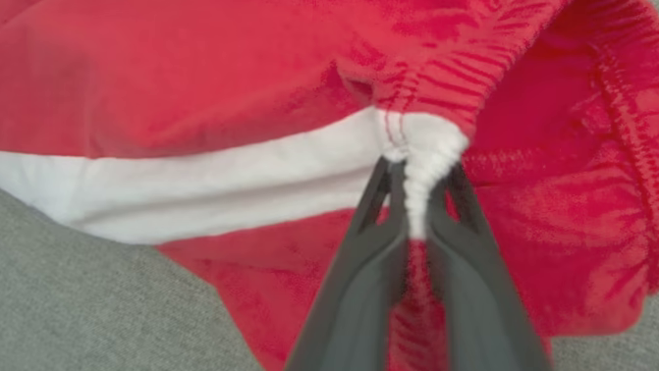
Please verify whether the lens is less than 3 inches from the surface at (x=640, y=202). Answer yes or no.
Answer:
No
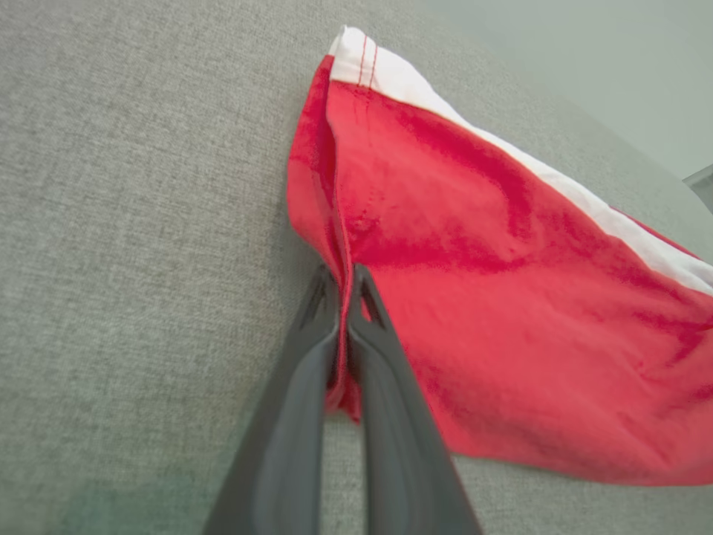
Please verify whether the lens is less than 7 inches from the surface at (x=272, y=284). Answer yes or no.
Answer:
Yes
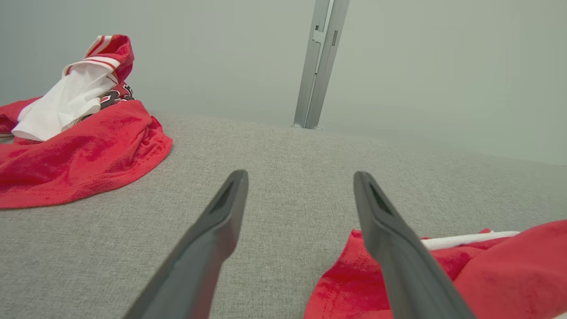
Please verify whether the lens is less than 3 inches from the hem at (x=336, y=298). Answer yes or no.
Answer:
No
